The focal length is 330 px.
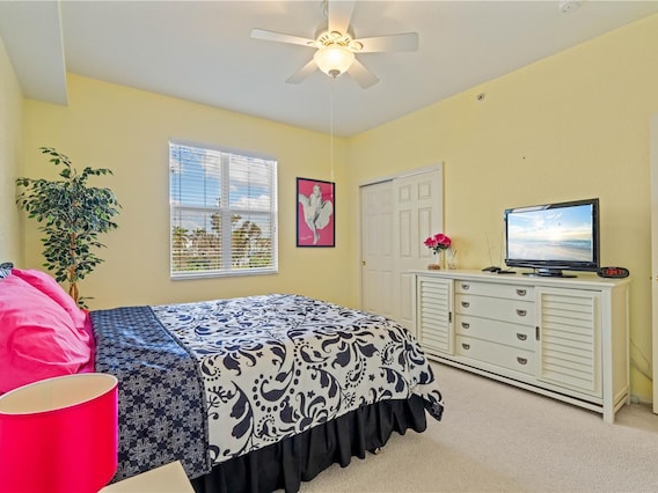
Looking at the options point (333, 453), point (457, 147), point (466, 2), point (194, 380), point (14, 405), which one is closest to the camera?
point (14, 405)

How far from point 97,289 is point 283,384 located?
104 inches

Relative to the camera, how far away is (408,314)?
425cm

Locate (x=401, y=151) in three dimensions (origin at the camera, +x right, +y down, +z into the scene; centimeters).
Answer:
(93, -122, 426)

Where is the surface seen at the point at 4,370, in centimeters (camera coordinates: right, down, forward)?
(-99, 38, 102)

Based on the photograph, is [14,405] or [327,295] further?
[327,295]

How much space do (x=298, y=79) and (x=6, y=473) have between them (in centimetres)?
272

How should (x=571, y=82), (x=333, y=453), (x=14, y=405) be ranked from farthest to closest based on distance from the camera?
(x=571, y=82), (x=333, y=453), (x=14, y=405)

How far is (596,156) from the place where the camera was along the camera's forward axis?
2628 mm

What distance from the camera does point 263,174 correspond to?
171 inches

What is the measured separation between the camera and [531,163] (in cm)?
302

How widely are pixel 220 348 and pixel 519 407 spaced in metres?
2.14

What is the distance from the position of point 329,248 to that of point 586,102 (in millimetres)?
3239

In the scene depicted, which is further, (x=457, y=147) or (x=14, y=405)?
(x=457, y=147)

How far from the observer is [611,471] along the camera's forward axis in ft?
5.56

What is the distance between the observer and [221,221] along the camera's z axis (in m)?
4.03

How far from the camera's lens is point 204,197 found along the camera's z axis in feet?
12.8

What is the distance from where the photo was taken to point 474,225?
3.46 meters

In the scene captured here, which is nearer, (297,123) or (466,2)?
(466,2)

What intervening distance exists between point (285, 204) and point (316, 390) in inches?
124

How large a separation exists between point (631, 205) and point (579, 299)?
0.85 meters

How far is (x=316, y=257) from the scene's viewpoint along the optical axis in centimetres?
474

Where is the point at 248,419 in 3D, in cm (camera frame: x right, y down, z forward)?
(-35, 75, 144)
